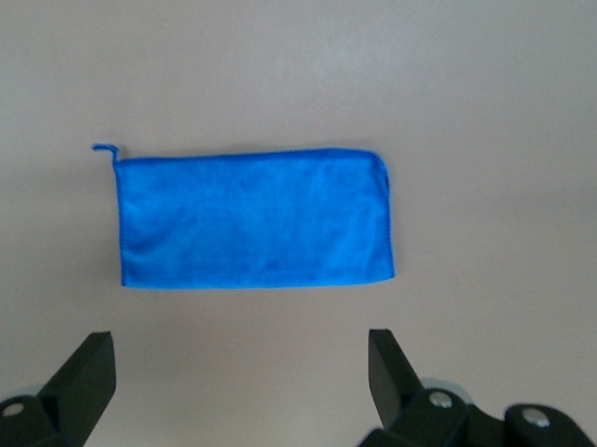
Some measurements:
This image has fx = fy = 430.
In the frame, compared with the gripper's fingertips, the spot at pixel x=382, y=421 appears lower.
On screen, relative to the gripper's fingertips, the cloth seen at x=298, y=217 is higher.
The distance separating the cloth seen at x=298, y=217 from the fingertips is 30.2 centimeters.
